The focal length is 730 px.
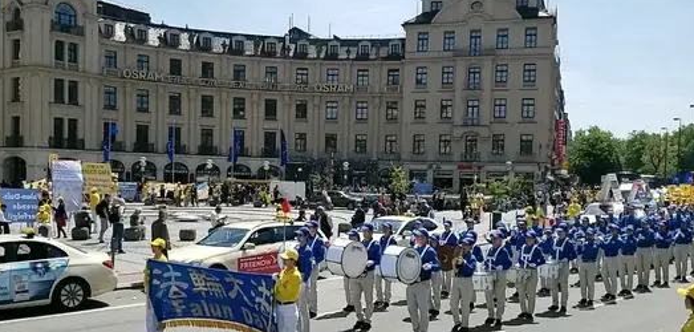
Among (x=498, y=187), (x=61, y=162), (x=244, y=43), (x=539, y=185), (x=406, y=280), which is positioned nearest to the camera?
(x=406, y=280)

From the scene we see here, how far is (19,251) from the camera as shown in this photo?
512 inches

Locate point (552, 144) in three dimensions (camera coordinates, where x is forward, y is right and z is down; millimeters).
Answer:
(65243, 18492, -1968)

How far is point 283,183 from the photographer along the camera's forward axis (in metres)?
43.8

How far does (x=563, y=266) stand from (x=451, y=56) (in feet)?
169

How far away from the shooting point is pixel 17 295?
1286 cm

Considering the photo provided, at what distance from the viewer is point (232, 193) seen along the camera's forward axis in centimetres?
4953

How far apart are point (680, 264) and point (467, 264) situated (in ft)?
32.5

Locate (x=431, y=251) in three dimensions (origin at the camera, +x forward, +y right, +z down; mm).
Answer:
(12262, 1432, 1441)

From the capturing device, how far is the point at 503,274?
1335cm

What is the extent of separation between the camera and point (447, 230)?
15.4 metres

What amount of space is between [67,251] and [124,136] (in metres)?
51.8

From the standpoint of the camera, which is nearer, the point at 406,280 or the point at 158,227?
the point at 406,280

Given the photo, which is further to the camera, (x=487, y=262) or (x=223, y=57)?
(x=223, y=57)

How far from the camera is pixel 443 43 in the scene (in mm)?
65087

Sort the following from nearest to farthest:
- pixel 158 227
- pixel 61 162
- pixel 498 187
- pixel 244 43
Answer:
pixel 158 227
pixel 61 162
pixel 498 187
pixel 244 43

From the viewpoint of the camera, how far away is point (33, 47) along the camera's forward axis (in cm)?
5677

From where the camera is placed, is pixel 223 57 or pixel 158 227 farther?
pixel 223 57

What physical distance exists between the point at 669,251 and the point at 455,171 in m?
46.3

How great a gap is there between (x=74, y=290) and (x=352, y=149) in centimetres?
5696

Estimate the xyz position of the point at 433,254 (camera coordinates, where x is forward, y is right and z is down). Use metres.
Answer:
(12.25, 1.45, 1.49)

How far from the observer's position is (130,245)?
24.5 metres

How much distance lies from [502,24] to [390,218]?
150ft
